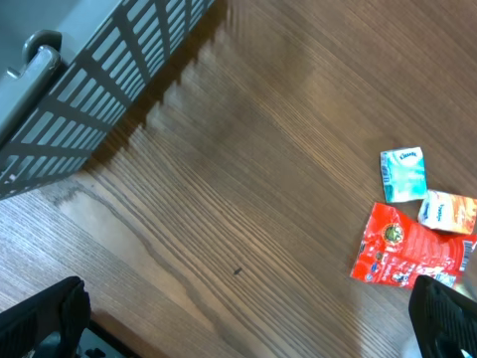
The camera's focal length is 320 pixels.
**Coming at the teal pack at (402, 160) from the side opposite the gripper: is that from the left or right in the image? Answer in JSON.**
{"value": "right"}

**If the red bag at (406, 252) were slid straight up to the top edge of the photo, would it still be in the right half? Answer in JSON.**
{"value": "yes"}

